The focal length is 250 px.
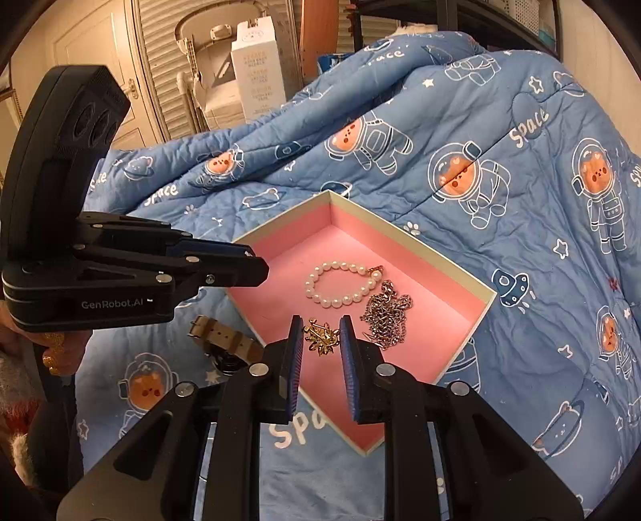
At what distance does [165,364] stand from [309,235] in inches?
8.20

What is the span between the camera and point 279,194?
0.34 meters

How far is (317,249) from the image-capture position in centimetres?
27.0

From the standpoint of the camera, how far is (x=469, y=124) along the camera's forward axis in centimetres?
20.6

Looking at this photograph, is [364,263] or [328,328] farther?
[364,263]

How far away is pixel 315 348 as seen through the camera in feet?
0.64

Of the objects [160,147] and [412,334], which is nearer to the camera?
[412,334]

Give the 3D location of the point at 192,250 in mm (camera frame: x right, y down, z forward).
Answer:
(-74, -5, 129)

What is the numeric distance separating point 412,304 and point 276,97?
0.56 m

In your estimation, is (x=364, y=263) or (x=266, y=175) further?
(x=266, y=175)

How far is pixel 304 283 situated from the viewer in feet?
0.79

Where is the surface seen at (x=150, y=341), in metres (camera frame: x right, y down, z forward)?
(-0.173, 0.085, 0.197)

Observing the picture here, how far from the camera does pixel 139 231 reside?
0.397 feet

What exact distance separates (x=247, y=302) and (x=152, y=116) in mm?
1542

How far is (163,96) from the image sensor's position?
98.4 centimetres

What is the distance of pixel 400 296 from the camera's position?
21.7cm

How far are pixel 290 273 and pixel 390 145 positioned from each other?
187 mm

